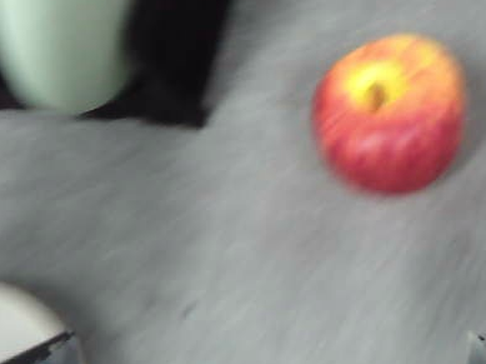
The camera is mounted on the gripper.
Q: What does the apple measure across?
(A) 2 centimetres
(B) 4 centimetres
(C) 7 centimetres
A: (C)
